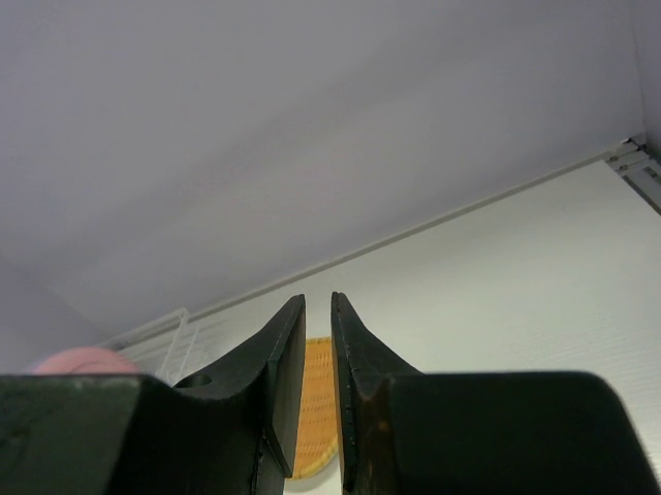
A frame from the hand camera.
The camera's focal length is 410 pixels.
Operator: does the camera sit more than 40 centimetres from the spot at pixel [416, 316]
Write 1 for yes and 0 for no.
Robot: 1
Operator: does the camera sit more than 43 centimetres from the spot at pixel [131, 58]
Write 1 for yes and 0 for no.
Robot: 1
Operator: does the camera sit more than 90 centimetres from the spot at pixel [463, 74]
Write 1 for yes and 0 for no.
Robot: 0
Operator: does the camera sit more than 100 centimetres from the spot at pixel [67, 55]
Write 1 for yes and 0 for no.
Robot: 0
Operator: does the camera sit more than 20 centimetres from the spot at pixel [640, 244]
Write 1 for yes and 0 for no.
Robot: 1
